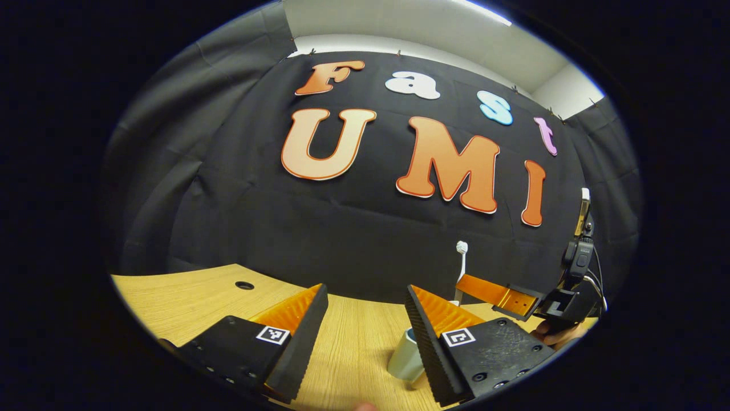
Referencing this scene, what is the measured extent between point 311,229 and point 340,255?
129 millimetres

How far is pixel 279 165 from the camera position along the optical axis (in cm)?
58.1

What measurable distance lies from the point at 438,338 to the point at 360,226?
1.612ft

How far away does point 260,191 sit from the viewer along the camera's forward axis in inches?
22.43

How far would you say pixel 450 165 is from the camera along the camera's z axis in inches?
22.45

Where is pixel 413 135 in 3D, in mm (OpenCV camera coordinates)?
(174, -299, 588)

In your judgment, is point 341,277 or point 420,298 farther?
point 341,277

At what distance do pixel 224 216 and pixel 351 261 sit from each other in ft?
1.758

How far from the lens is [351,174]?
0.571 m

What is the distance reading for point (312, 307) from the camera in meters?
0.099

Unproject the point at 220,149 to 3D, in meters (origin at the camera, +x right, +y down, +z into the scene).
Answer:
(-0.660, -0.311, 0.593)

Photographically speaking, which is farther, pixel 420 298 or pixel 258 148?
pixel 258 148

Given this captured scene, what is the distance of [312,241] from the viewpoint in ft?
1.806

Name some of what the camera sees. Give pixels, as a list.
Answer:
- cup (406, 357)
- desktop (171, 297)

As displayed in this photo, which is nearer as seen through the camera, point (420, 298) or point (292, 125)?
point (420, 298)

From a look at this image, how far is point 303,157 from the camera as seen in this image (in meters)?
0.577

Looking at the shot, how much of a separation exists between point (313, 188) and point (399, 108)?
0.484 meters

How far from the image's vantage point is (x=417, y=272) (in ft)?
1.785
